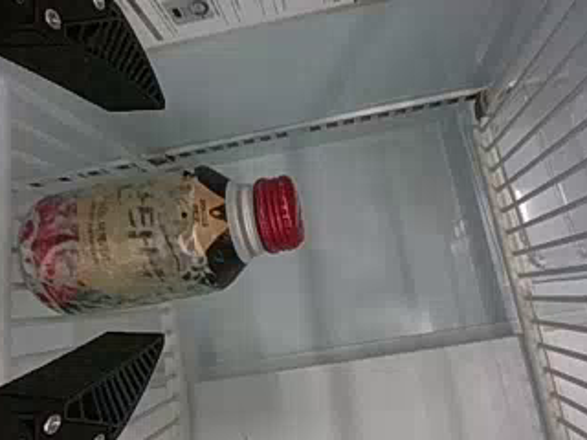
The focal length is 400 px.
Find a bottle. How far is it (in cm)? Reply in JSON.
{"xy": [140, 242], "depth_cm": 17.6}
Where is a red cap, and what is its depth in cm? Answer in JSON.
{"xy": [276, 198], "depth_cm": 18.6}
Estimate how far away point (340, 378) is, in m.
0.313
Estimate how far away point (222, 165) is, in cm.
37.2
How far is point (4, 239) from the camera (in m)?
0.179
